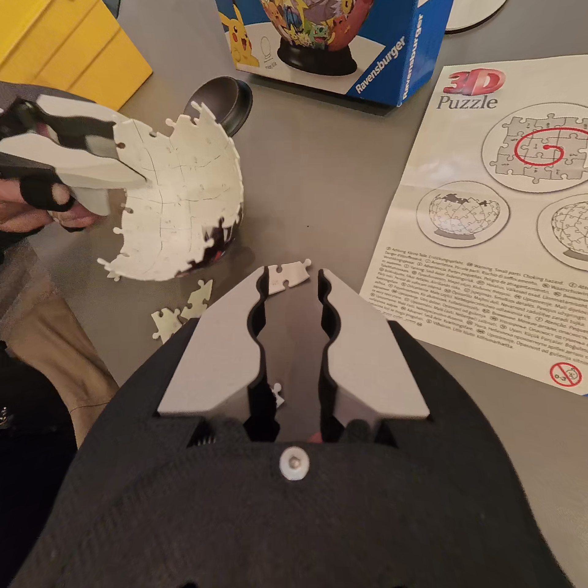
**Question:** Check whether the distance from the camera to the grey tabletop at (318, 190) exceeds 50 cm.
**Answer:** No.

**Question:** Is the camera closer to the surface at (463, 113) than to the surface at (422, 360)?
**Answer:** No.

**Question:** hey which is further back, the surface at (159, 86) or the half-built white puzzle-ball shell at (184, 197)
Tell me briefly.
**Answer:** The surface at (159, 86) is the farther one.

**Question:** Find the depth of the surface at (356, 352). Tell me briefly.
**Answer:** About 8.0 cm.

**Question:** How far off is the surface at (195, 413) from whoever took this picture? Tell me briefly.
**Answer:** It's roughly 6.2 cm from the lens.

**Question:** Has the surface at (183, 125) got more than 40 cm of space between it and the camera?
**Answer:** No.

